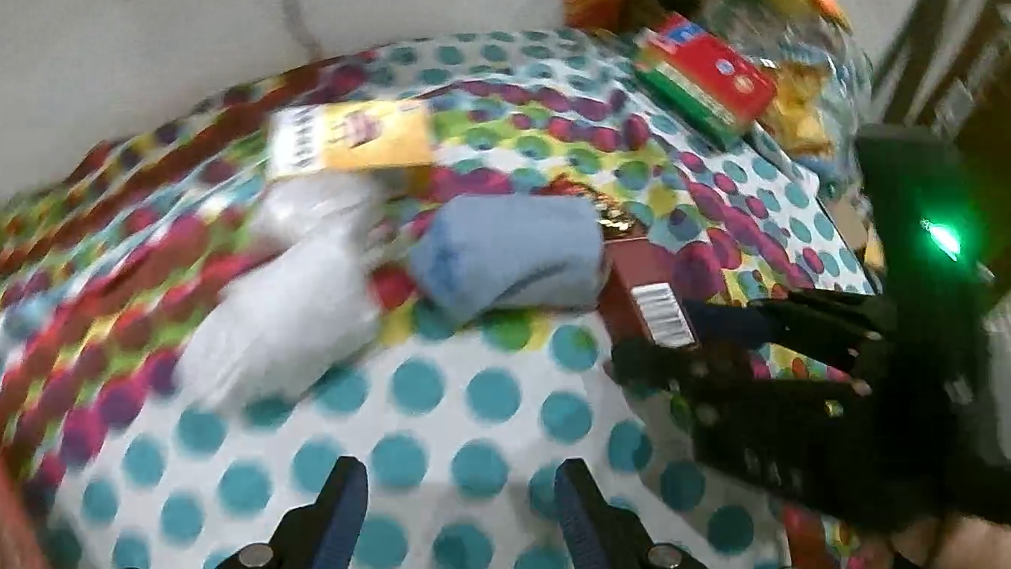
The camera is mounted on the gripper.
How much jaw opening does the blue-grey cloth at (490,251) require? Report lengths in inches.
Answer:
2.0 in.
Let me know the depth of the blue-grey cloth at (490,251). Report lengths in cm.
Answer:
18.3 cm.
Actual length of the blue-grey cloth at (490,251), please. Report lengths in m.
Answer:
0.084 m.
